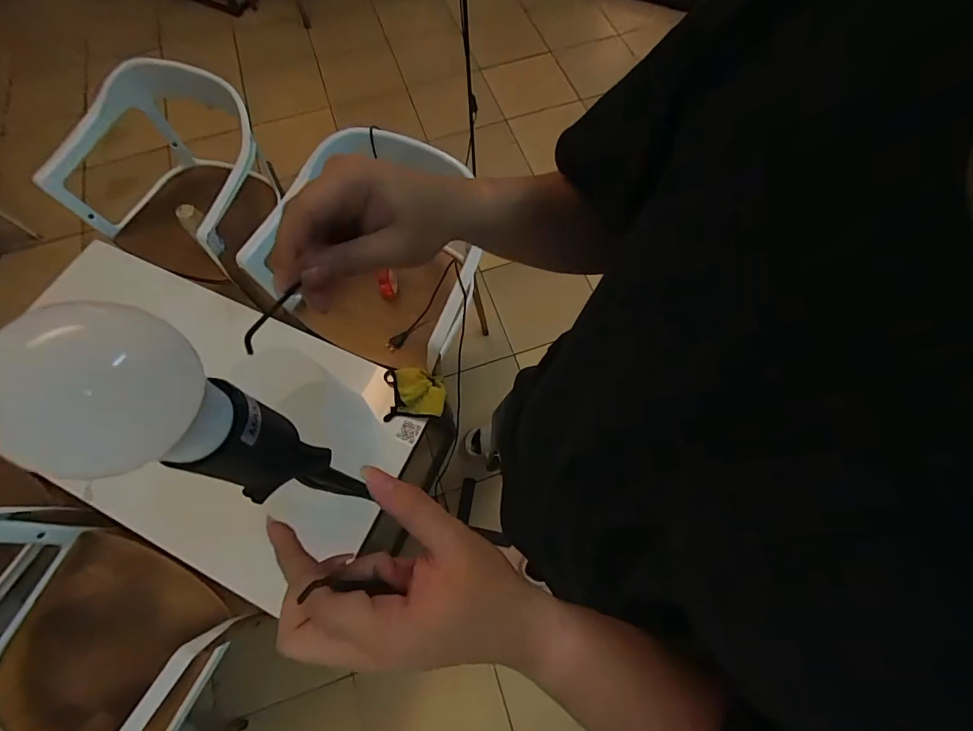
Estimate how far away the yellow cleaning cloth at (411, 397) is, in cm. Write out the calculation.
Edges: (386, 372), (442, 415)
Real size ≈ 18.3 cm
Size in the image = √((442 - 386)² + (415 - 372)²) = 71 px
Focal length ≈ 430 px
Distance from the camera = focal length · real size / size in the image = 430 · 18.3 / 71 = 110.8 cm
